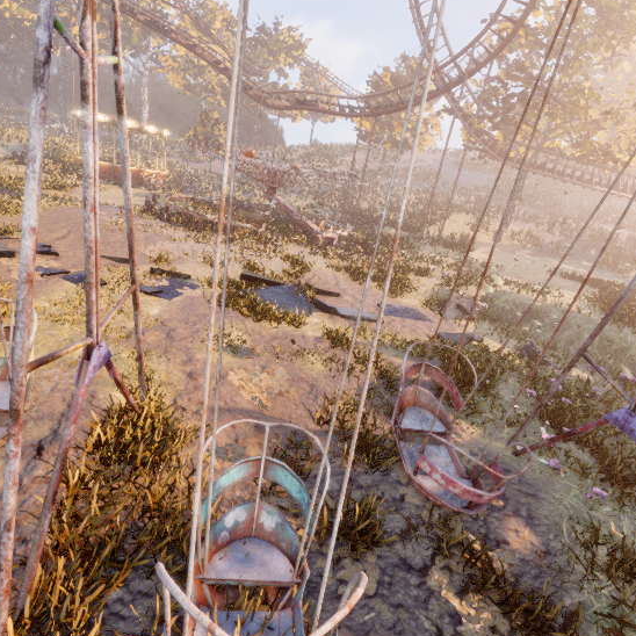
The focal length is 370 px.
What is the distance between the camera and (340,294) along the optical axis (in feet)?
44.1

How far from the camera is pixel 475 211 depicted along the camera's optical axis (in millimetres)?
43235

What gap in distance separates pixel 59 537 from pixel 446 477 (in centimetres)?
392

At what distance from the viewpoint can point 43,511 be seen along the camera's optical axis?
3.08m

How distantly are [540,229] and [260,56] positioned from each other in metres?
49.1

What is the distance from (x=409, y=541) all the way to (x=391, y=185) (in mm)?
4132

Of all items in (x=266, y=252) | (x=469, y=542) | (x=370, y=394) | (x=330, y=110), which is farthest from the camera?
(x=330, y=110)

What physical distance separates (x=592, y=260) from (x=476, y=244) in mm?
9599

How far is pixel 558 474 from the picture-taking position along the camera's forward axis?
229 inches

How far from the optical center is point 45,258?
35.9 ft

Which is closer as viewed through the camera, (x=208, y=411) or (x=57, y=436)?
(x=57, y=436)

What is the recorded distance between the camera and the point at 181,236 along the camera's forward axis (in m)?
15.7

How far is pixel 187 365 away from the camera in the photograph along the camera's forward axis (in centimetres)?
692

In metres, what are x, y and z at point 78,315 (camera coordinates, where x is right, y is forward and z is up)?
(-4.86, 7.55, 0.07)

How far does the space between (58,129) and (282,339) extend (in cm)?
7503

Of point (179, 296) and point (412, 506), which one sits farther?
point (179, 296)

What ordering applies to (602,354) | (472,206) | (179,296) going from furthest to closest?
(472,206)
(602,354)
(179,296)

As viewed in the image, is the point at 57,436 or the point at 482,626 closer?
the point at 482,626

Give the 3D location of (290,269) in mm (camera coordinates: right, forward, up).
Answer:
(-1042, 14207, 1856)

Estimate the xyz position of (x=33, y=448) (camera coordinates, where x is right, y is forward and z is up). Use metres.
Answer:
(-3.51, 4.60, -1.61)

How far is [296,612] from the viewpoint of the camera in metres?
3.18

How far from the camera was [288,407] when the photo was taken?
7.00 m

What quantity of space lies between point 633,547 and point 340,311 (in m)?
7.96
